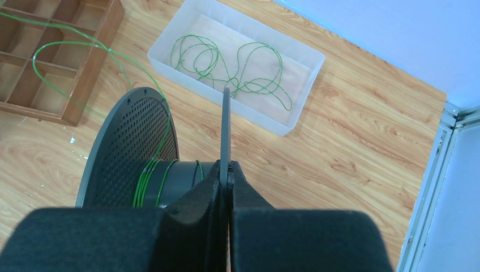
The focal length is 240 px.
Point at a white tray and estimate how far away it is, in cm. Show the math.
Location: (207, 19)
Edge pixels: (215, 102), (255, 20)
Apparent size = √((255 − 215)² + (102 − 20)²) = 91 px
True size ≈ 18.3 cm
Depth = focal length × true size / apparent size = 240 × 18.3 / 91 = 48.3 cm
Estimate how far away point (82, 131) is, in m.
0.44
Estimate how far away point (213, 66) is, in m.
0.49
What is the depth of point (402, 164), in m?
0.49
